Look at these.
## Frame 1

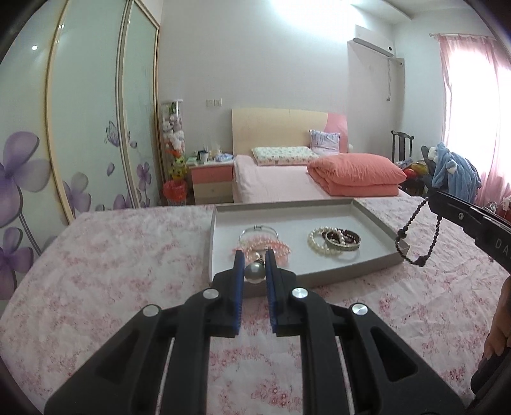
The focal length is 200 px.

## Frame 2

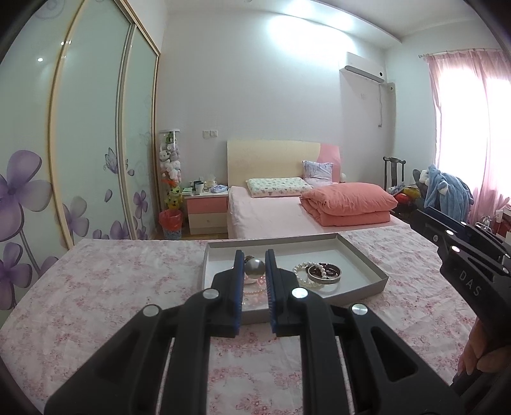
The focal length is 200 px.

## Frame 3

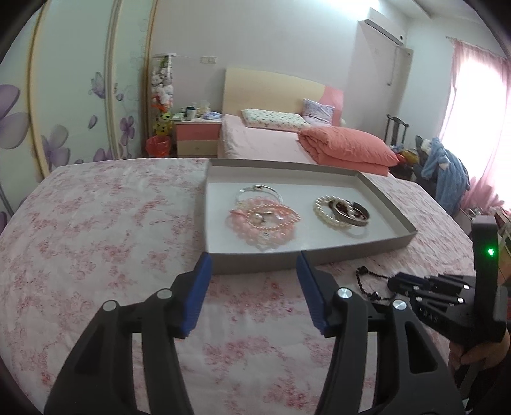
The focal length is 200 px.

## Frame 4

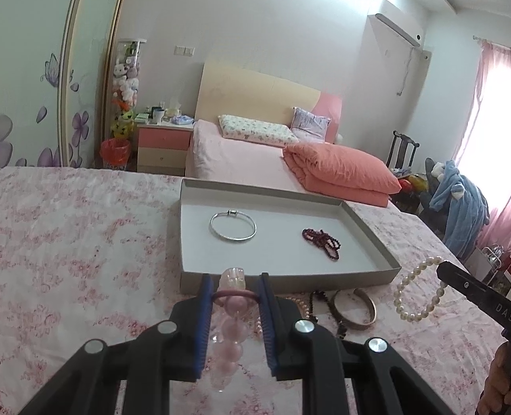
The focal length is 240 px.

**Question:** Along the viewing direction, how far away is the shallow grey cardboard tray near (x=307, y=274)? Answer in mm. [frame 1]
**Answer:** Roughly 226 mm.

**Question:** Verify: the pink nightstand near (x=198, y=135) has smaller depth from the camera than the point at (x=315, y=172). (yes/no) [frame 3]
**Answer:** no

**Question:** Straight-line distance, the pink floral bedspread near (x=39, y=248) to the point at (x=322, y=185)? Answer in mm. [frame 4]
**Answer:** Close to 1330 mm.

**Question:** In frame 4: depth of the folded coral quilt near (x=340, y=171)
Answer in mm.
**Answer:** Somewhere near 1315 mm.

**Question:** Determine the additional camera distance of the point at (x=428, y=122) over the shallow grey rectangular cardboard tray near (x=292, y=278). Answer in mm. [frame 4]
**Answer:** I'd say 2059 mm.

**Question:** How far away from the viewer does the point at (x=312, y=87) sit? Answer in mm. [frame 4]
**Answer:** Around 2258 mm.

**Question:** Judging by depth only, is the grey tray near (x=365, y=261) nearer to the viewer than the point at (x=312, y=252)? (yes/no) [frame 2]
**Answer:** yes

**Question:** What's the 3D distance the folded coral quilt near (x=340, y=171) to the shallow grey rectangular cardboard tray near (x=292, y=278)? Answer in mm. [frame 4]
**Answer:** Roughly 1180 mm.

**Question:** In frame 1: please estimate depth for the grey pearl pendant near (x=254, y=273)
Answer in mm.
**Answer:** It's about 116 mm away.

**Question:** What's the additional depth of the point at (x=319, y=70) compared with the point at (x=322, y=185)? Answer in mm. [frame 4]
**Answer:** Around 808 mm, I think.

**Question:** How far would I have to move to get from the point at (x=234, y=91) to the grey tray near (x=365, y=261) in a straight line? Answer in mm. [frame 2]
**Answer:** Just about 2300 mm.

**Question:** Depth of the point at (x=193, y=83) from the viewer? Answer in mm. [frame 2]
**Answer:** Looks like 1914 mm.

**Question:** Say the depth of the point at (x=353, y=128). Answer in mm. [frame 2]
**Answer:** The point at (x=353, y=128) sits about 2405 mm away.

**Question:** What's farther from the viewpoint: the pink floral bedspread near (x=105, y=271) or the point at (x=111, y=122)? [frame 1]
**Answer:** The point at (x=111, y=122), I'd say.

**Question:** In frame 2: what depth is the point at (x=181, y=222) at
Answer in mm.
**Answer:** Maybe 2005 mm.

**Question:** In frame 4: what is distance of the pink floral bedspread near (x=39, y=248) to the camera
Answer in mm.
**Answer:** That's 209 mm.

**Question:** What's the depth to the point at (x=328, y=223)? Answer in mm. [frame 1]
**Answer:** Somewhere near 395 mm.

